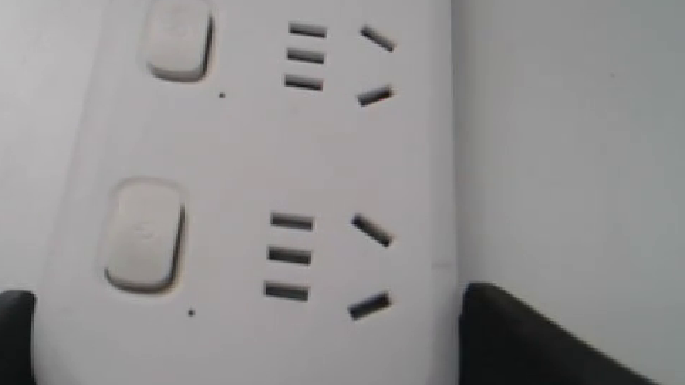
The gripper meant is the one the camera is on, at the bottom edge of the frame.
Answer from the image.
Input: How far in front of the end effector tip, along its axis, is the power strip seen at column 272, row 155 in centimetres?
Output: 1.8
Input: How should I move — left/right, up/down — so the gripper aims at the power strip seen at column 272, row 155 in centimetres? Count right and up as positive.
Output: 0.4, 3.2
